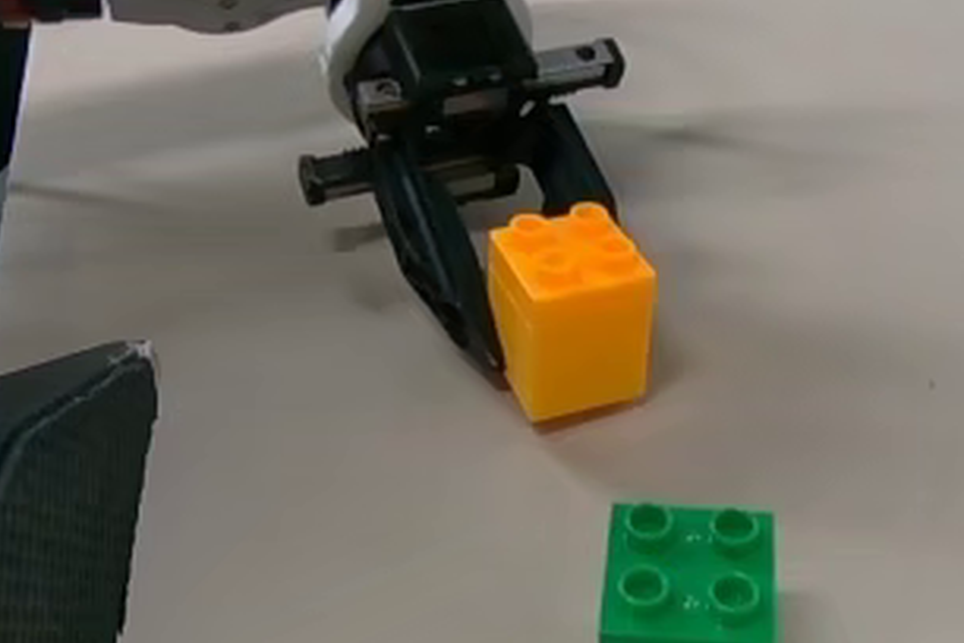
- Imagine arms parked at each side of the frame. Which arm, left or right, would need to stretch more to reach the green cube at (x=688, y=628)?
- left
- Cropping in from just one edge, from which edge, top or bottom, would the yellow-orange cube at (x=574, y=310) survive longer than the green cube at (x=688, y=628)?
- bottom
- Rejecting the object shown higher in the frame, which of the green cube at (x=688, y=628) or the yellow-orange cube at (x=574, y=310) would be chosen?
- the green cube
- Suppose two copies of the green cube at (x=688, y=628) slid sideways at the same speed in opposite directions. Which way, right or left, is the one that exits the photo first going?
- right
